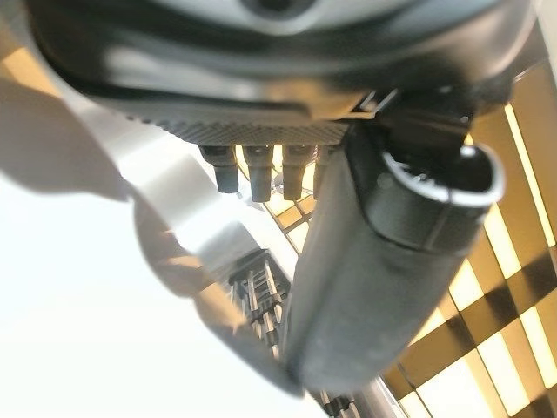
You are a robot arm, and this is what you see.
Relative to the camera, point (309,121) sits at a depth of 5.8 cm.
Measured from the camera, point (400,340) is 6.7 cm away.
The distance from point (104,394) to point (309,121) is 6.5 cm.
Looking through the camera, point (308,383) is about 9.1 cm away.
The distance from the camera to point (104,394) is 4.6 cm.
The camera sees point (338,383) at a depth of 8.8 cm.
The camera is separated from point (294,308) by 8.2 cm.
